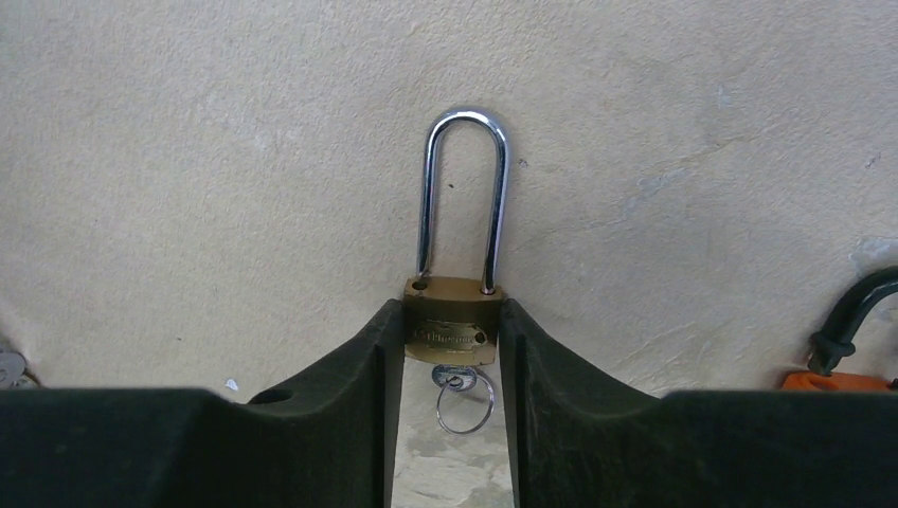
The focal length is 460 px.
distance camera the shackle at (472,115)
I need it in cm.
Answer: approximately 12.1 centimetres
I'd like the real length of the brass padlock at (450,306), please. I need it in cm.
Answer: approximately 7.9 centimetres
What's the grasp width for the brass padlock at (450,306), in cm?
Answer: approximately 2.4 centimetres
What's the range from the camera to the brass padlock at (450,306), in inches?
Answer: approximately 5.6 inches
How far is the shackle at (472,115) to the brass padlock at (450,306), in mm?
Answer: approximately 57 millimetres
